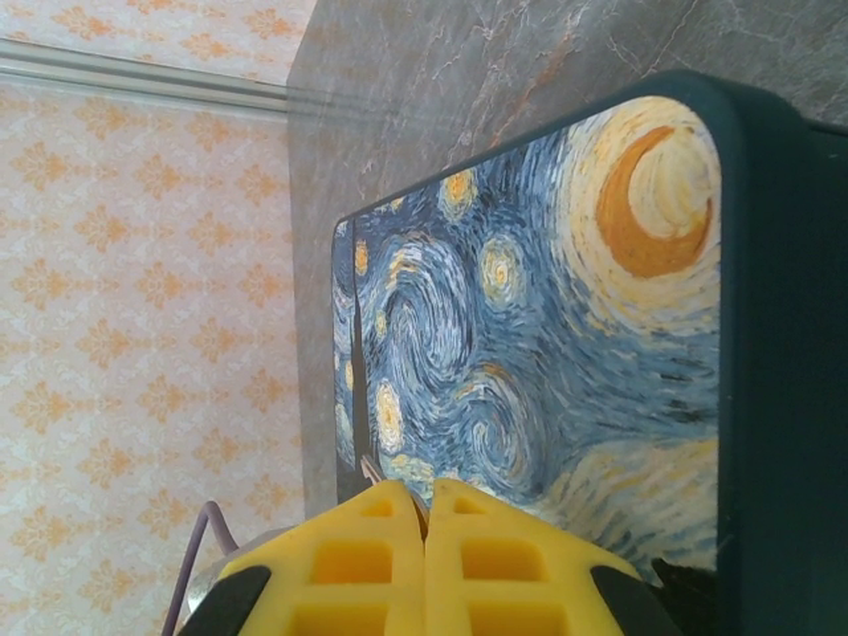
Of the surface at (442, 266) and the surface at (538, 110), the surface at (442, 266) is higher.
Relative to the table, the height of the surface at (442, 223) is 8cm.
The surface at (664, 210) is 7cm above the table.
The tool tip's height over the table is 9cm.
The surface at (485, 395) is 7cm above the table.
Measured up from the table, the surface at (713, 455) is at 7cm.
